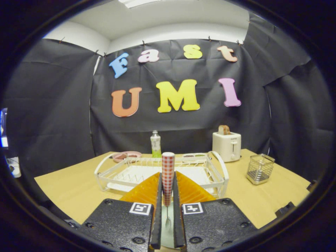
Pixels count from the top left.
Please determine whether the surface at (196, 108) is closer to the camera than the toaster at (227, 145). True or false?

False.

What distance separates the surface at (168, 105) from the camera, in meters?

0.927 meters.

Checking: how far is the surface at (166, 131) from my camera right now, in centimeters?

91.5 centimeters.

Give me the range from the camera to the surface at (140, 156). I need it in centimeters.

73.6 centimeters.

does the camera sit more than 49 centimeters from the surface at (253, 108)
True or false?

True.

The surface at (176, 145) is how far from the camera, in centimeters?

89.7 centimeters.

